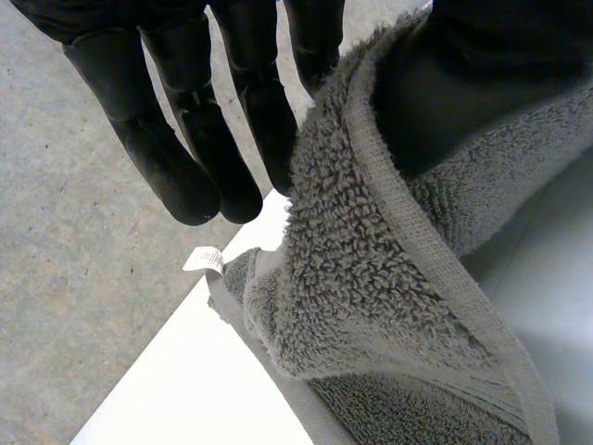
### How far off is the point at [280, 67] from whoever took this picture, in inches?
28.7

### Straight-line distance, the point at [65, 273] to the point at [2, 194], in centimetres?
14.5

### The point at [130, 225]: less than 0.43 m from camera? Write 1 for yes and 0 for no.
0

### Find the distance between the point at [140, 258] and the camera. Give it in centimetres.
60.9

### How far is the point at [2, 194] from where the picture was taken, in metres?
0.529

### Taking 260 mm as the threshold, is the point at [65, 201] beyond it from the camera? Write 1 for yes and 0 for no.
1

